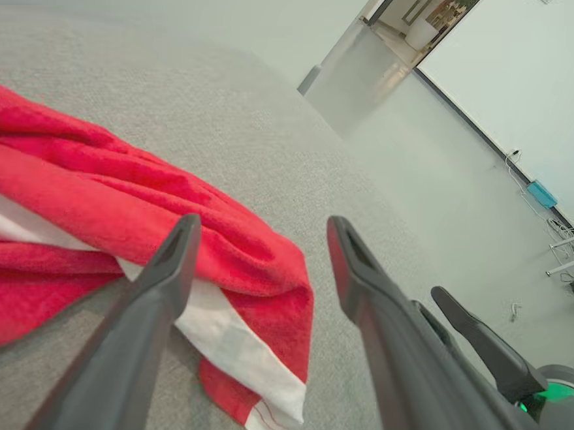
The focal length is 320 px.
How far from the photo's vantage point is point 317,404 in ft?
0.723

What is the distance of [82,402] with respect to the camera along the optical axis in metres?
0.051

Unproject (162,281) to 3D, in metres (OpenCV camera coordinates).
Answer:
(-0.031, 0.017, 0.076)

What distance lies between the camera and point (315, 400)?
0.722ft

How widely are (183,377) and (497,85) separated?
353.3 cm

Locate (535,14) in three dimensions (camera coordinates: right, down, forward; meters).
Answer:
(1.974, -1.598, 2.603)

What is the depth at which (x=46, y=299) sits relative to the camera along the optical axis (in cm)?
11.8

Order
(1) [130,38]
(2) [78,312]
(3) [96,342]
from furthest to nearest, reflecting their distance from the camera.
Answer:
1. (1) [130,38]
2. (2) [78,312]
3. (3) [96,342]

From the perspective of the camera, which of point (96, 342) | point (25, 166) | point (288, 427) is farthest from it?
point (288, 427)

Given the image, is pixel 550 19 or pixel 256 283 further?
pixel 550 19

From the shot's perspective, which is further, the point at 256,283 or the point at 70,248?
the point at 256,283

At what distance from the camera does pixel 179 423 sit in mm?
154

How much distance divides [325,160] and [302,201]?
0.126 meters

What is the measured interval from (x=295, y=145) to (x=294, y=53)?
27.69 inches

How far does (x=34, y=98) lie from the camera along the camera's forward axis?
0.198m

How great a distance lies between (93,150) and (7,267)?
0.230 ft

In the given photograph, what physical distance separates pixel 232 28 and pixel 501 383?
2.757 feet

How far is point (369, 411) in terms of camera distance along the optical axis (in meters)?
0.253

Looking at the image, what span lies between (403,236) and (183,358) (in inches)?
14.48

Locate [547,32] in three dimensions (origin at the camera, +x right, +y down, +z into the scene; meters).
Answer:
(2.058, -1.448, 2.600)

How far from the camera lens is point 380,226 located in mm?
429

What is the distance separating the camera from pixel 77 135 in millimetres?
146

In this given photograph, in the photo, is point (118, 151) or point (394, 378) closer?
point (394, 378)
